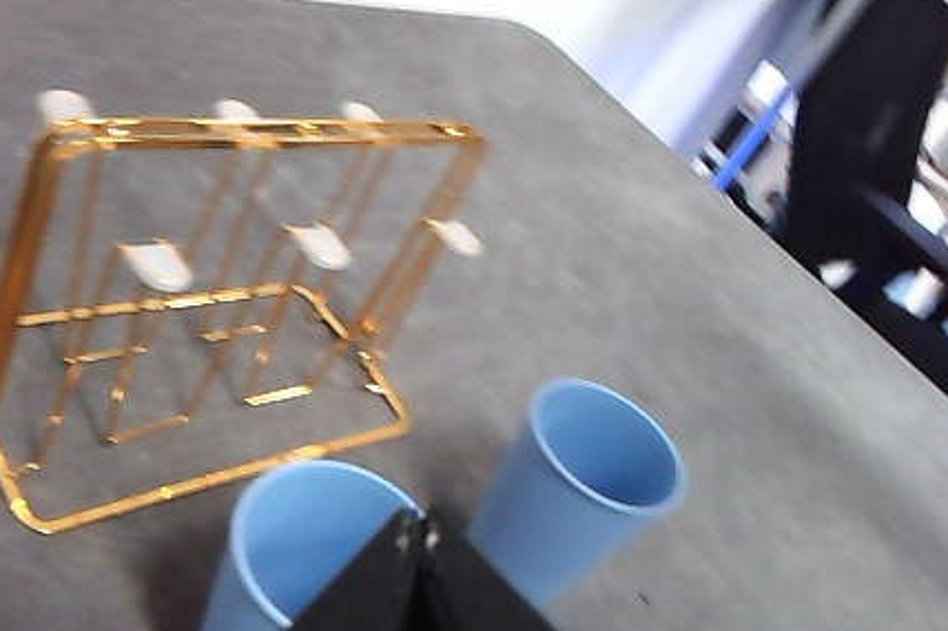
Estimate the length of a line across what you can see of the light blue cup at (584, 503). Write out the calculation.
True size ≈ 6.7 cm
Edges: (518, 437), (623, 542)
Apparent size = √((623 − 518)² + (542 − 437)²) = 148 px
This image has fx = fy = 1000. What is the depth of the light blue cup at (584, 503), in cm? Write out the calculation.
Distance = focal length × true size ÷ apparent size = 1000 × 6.7 ÷ 148 = 45.3 cm
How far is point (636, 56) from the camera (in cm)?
142.0
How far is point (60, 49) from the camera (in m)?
0.723
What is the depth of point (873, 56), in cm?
163.0
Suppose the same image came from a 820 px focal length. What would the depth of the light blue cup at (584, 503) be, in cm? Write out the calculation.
Distance = focal length × true size ÷ apparent size = 820 × 6.7 ÷ 148 = 37.1 cm
